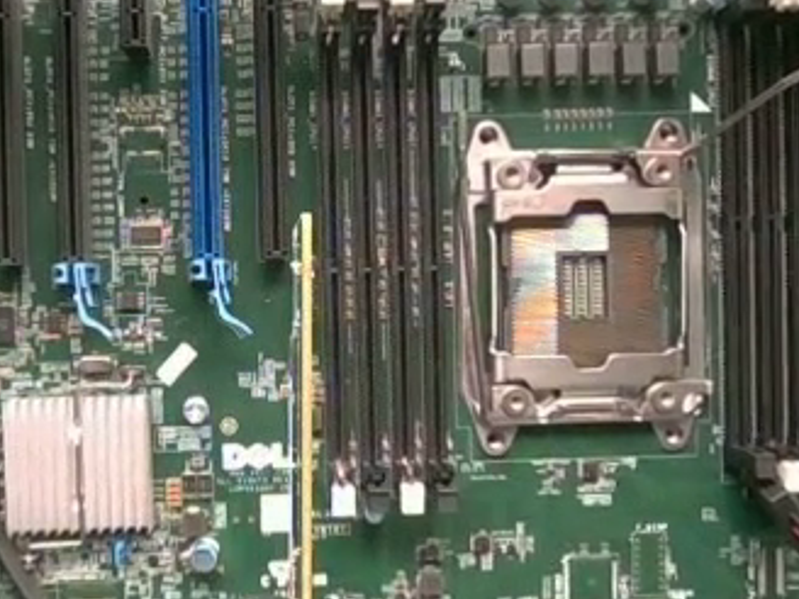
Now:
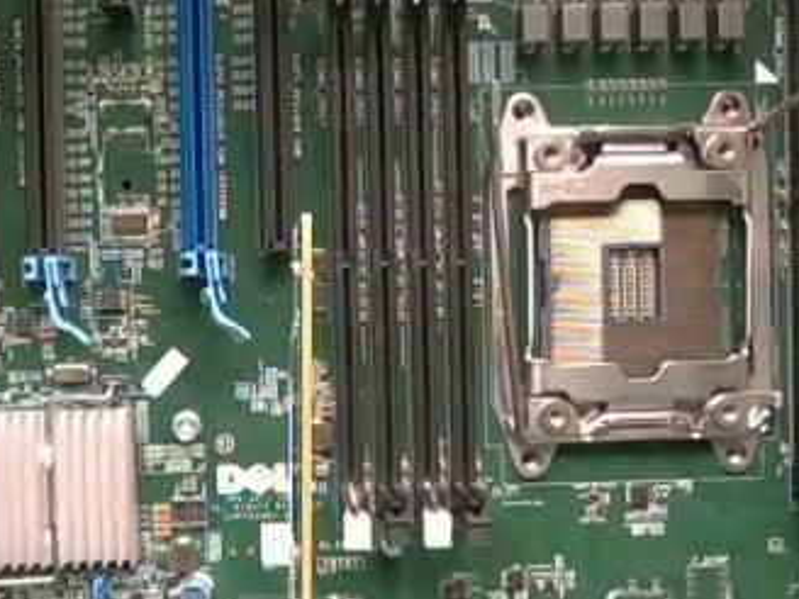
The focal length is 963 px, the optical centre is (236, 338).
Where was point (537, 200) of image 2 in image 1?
[499, 214]
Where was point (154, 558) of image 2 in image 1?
[168, 525]
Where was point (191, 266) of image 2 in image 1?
[200, 272]
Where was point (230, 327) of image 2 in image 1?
[233, 324]
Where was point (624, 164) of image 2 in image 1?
[575, 183]
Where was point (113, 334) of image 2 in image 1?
[132, 330]
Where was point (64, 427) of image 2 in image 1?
[90, 411]
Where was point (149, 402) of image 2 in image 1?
[163, 390]
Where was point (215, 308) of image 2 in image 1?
[221, 307]
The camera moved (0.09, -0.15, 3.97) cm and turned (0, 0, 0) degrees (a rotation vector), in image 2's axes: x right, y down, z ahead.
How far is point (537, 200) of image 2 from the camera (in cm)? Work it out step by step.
Same point in image 1: (499, 214)
Lens distortion: small
Corrected for the turn = (499, 214) rotated by (0, 0, 0) degrees = (499, 214)
Shift in x = 499 − 537 = -38 px
Pixels from centre = 499 − 236 = 263 px
Depth = (focal length × move right − pixels from centre × move ahead) / shift = (963 × 0.09 − 263 × 3.97) / (-38) = (86.67 − 1044.11) / (-38) = -957.44 / (-38) = 25.2 cm
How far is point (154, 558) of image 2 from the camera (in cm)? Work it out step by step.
Same point in image 1: (168, 525)
Lens distortion: small
Corrected for the turn = (168, 525) rotated by (0, 0, 0) degrees = (168, 525)
Shift in y = 525 − 558 = -33 px
Pixels from centre = 525 − 338 = 187 px
Depth = (focal length × move down − pixels from centre × move ahead) / shift = (963 × (-0.15) − 187 × 3.97) / (-33) = (-144.45 − 742.39) / (-33) = -886.84 / (-33) = 26.9 cm
